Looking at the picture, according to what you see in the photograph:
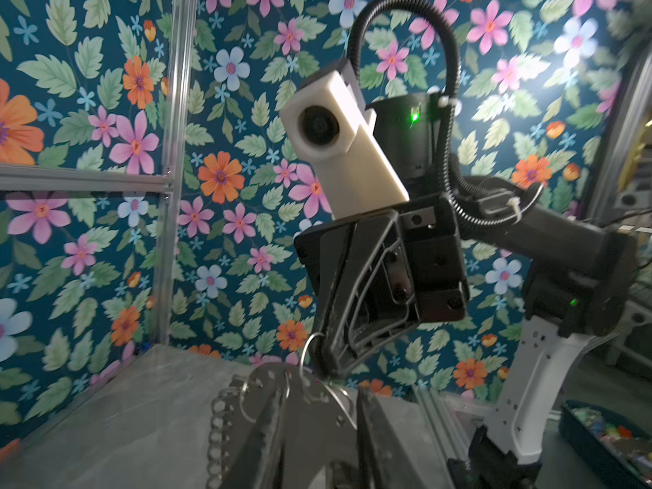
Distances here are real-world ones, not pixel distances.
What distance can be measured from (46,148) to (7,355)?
0.299 m

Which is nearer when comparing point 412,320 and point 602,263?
point 412,320

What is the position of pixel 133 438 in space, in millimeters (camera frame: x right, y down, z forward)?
(-332, 314, 465)

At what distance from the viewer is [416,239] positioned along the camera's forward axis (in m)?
0.167

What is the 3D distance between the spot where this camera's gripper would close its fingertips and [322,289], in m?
0.053

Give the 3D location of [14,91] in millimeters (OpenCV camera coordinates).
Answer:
(-413, -191, 360)

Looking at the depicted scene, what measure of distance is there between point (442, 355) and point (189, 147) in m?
0.845

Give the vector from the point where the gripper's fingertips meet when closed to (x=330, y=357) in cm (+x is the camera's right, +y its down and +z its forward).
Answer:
(0.3, -1.0, 1.6)

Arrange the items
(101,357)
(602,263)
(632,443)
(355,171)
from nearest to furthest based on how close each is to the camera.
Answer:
1. (355,171)
2. (602,263)
3. (101,357)
4. (632,443)

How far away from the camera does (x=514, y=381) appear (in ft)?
1.338

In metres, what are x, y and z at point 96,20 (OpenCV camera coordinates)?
(-0.376, -0.344, 0.450)

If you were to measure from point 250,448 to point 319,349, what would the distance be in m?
0.048

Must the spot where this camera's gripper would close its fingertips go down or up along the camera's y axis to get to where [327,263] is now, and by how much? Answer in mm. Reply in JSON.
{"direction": "up", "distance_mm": 42}

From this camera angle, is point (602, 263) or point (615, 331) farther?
point (615, 331)

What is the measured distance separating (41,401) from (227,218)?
0.469 m

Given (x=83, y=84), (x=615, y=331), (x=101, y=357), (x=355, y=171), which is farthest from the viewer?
(x=101, y=357)

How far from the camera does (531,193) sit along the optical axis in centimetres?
27.5

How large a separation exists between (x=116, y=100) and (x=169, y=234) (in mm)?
305

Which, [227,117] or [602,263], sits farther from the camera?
[227,117]

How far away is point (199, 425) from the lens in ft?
1.690

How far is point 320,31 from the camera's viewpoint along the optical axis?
63.5 cm

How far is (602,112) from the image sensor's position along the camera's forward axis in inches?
24.82

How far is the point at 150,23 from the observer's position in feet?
1.841

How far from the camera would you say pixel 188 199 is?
71.5cm

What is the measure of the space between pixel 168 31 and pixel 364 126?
2.343 feet

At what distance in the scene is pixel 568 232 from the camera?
0.304 meters

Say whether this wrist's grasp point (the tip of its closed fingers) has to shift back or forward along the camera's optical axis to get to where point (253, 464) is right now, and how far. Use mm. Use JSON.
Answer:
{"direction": "back", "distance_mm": 32}
